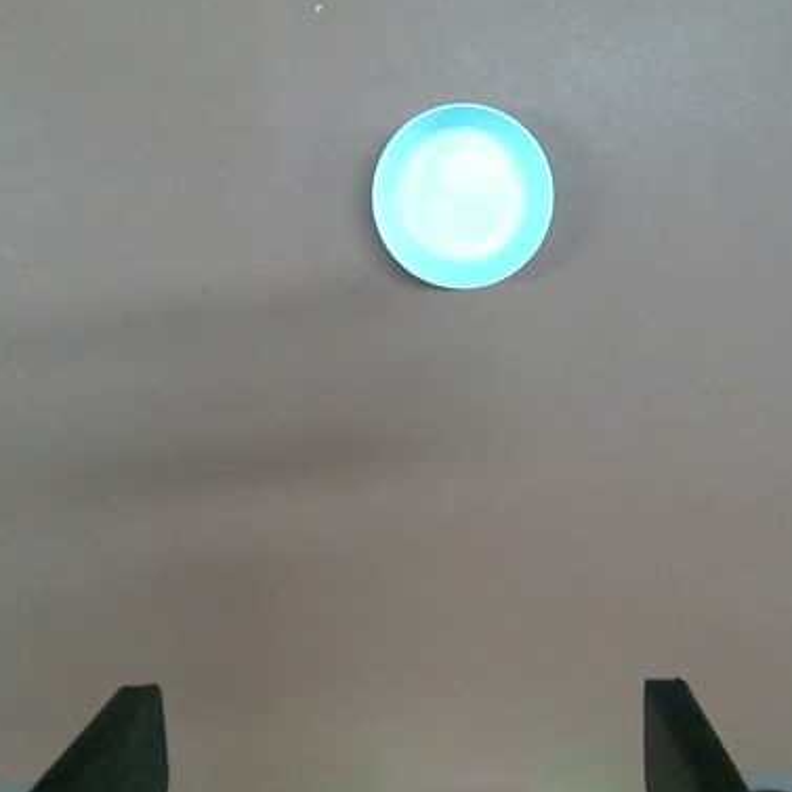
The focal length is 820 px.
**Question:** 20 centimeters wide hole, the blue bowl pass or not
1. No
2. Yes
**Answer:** 2. Yes

